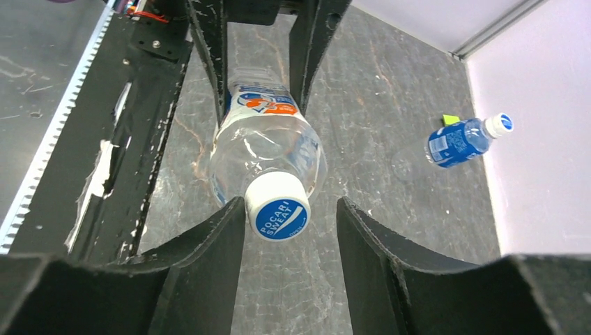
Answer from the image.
Which way could the blue-and-white cap seen at (497, 123) slide in the image and risk hitting the bottle seen at (267, 163), right or left?

left

After turning the image 90 degrees counterclockwise, is the bottle seen at (267, 163) below or above the blue-and-white cap seen at (497, 123)?

below

In a depth map where nearer surfaces are rendered brighter, which of the bottle seen at (267, 163) or the blue-and-white cap seen at (497, 123) would appear darker?

the blue-and-white cap

In the OpenGL convention, where the camera looks down the negative z axis, which object has the more negative z value, the bottle seen at (267, 163) or the blue-and-white cap seen at (497, 123)?

the blue-and-white cap

